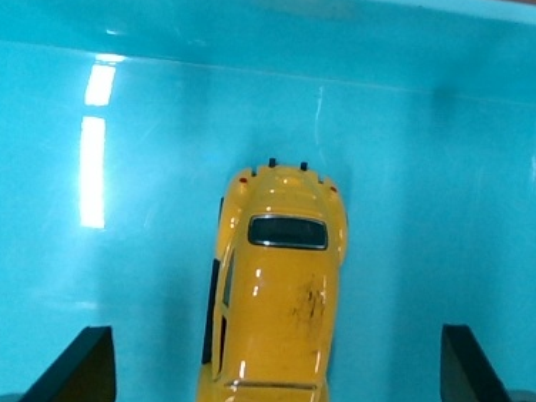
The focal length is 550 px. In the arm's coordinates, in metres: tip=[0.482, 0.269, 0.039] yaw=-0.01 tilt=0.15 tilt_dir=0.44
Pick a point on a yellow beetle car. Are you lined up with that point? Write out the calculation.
Yellow beetle car: pixel (282, 228)
Spot straight below the gripper: (277, 326)
Offset right in the picture ≈ 0.003 m
Offset up in the picture ≈ 0.030 m
Picture right, in the arm's axes = (cos(yaw), sin(yaw)) = (cos(-0.01), sin(-0.01)) = (1.000, -0.010)
Picture up, in the arm's axes = (-sin(yaw), cos(yaw)) = (0.010, 1.000)
Move = offset right · picture right + offset up · picture up = 0.003 · (1.000, -0.010) + 0.030 · (0.010, 1.000) = (0.003, 0.030) m
Target = tip + move = (0.482, 0.269) + (0.003, 0.030) = (0.485, 0.299) m
Distance to move = √(0.003² + 0.030²) = 0.030 m
Lined up (within 0.02 m)? 0.030 ≥ 0.02, so no
